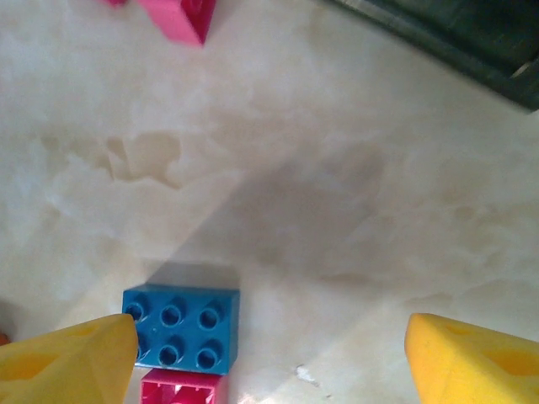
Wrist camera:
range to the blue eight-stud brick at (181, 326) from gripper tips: 6 cm.
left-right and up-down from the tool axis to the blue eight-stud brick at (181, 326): 4 cm to the left, 3 cm down.
